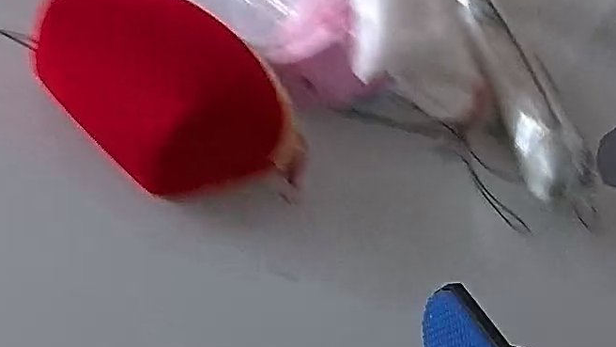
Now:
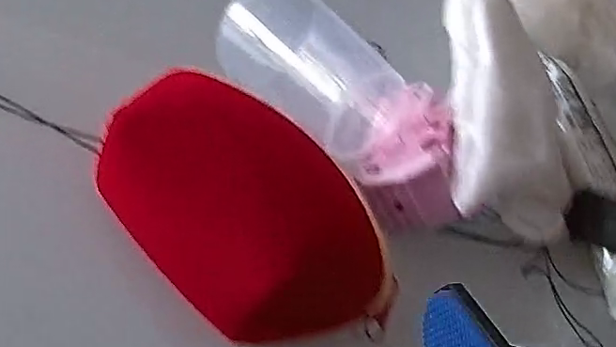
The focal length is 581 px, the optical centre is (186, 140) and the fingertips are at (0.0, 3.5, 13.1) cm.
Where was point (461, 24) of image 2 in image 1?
out of view
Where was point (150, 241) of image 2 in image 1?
[78, 108]
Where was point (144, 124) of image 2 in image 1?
[70, 13]
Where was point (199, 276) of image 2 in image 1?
[118, 129]
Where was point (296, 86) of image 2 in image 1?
out of view
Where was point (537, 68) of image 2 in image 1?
out of view
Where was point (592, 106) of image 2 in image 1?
[507, 13]
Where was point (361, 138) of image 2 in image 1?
[271, 26]
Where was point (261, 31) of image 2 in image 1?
out of view
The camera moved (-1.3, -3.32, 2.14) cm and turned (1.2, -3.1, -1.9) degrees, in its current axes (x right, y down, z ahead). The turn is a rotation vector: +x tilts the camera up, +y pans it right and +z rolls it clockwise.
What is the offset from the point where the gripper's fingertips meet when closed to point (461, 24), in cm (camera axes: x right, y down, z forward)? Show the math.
Match in image 1: out of view, so can't triangulate
Depth ≈ 16.4 cm
Right of the camera ≈ 8.6 cm
Down from the camera ≈ -3.6 cm
Offset = (right, down, depth) - fingertips = (8.6, -3.6, 16.4) - (0.0, 3.5, 13.1) = (8.6, -7.1, 3.3) cm
Between the fingers? no
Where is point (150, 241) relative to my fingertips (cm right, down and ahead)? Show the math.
Match in image 1: (78, 108)
Lens distortion: small
Corrected for the turn = (78, 108) rotated by (-1.2, 3.1, 1.9) degrees = (111, 117)
Shift in y = 117 - 241 = -124 px
Pixels from centre = 117 - 140 = -23 px
Depth = (focal length * move down - pixels from centre * move ahead) / shift = (581 * (-3.32) - (-23) * 2.14) / (-124) = (-1928.92 - (-49.22)) / (-124) = -1879.7 / (-124) = 15.2 cm
Right of the camera = (x - centre x) * depth / focal length = (150 - 186) * 15.2 / 581 = -0.9 cm
Down from the camera = (y - centre y) * depth / focal length = (241 - 140) * 15.2 / 581 = 2.6 cm
Offset = (right, down, depth) - fingertips = (-0.9, 2.6, 15.2) - (0.0, 3.5, 13.1) = (-0.9, -0.9, 2.1) cm
Between the fingers? no
